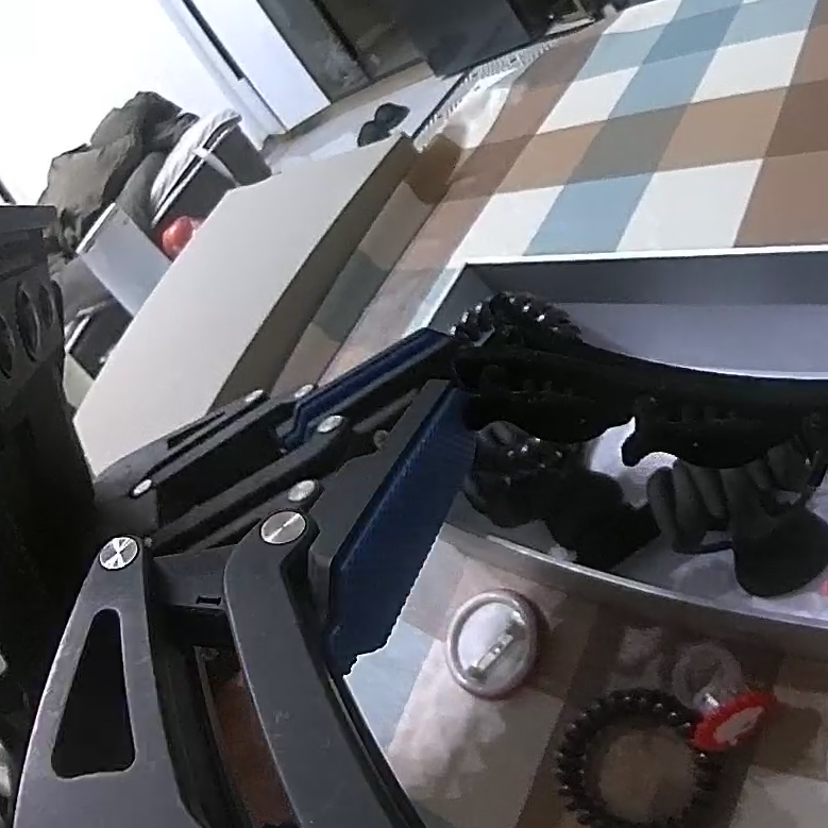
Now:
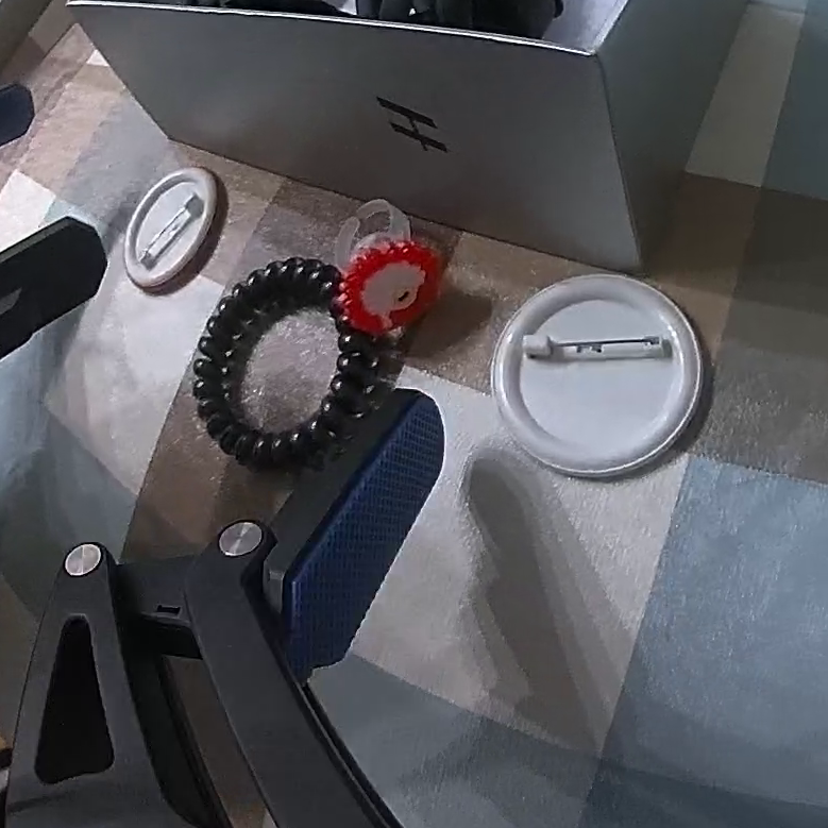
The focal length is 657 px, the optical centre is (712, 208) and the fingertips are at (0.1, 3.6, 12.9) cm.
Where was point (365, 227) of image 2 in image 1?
[696, 664]
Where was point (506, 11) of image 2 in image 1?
[801, 518]
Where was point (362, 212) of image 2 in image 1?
[691, 650]
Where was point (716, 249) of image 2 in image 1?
out of view
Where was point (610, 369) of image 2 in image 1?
out of view
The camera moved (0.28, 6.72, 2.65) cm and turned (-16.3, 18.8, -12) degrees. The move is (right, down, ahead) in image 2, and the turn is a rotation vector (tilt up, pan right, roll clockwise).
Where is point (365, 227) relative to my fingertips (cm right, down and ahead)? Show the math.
In image 1: (696, 664)
Lens distortion: too large to triangulate
Depth ≈ 13.8 cm
Right of the camera ≈ -8.1 cm
Down from the camera ≈ 0.4 cm
From the fingertips = (right, down, depth) − fingertips = (-8.1, 0.4, 13.8) − (0.1, 3.6, 12.9) = (-8.2, -3.2, 0.9) cm
Between the fingers? no
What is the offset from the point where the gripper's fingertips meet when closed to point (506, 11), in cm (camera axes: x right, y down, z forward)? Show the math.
In image 1: (801, 518)
Lens distortion: too large to triangulate
Depth ≈ 13.6 cm
Right of the camera ≈ -4.6 cm
Down from the camera ≈ -4.4 cm
From the fingertips = (right, down, depth) − fingertips = (-4.6, -4.4, 13.6) − (0.1, 3.6, 12.9) = (-4.7, -8.0, 0.7) cm
Between the fingers? no
